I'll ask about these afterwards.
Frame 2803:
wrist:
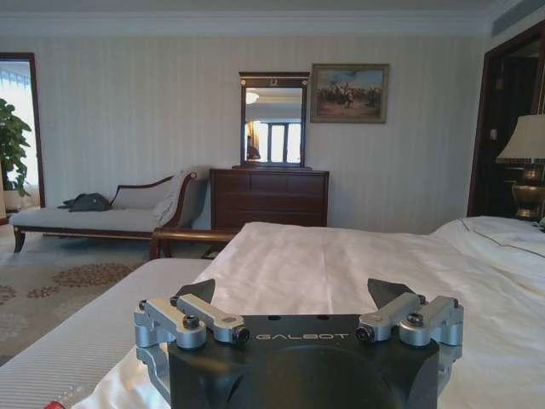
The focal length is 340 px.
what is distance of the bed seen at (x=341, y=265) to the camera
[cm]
115cm

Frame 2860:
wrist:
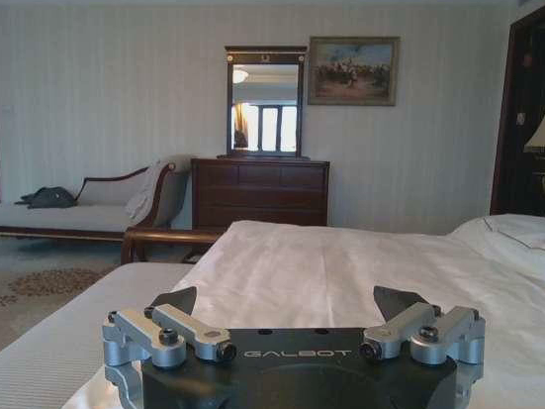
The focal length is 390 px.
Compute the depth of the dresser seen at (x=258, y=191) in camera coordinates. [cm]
328cm

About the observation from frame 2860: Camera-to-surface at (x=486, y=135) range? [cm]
357cm

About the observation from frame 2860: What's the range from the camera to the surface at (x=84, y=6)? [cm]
357cm

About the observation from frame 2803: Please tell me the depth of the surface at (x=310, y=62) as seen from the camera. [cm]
352cm

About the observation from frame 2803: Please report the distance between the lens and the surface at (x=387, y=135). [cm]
357cm

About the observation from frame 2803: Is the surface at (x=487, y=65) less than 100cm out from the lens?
No

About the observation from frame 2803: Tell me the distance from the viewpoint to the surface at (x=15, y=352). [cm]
167cm

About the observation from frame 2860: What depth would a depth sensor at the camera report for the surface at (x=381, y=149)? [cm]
363cm

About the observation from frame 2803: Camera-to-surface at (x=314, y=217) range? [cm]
328cm

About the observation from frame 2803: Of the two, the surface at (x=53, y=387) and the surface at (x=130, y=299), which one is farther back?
The surface at (x=130, y=299)

